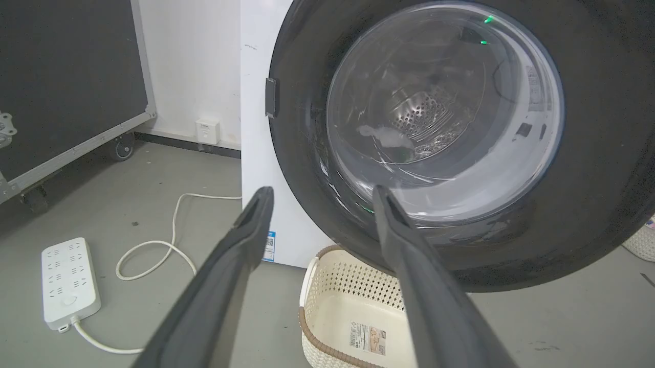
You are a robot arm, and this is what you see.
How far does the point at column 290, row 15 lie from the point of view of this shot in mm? about 344mm
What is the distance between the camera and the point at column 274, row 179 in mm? about 522mm
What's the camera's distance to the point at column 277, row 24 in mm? about 374mm
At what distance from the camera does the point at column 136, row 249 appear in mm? about 667mm
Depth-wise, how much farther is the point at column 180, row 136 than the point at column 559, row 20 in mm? about 814mm
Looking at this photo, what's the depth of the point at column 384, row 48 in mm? about 402mm
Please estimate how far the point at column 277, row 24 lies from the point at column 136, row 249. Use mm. about 672mm
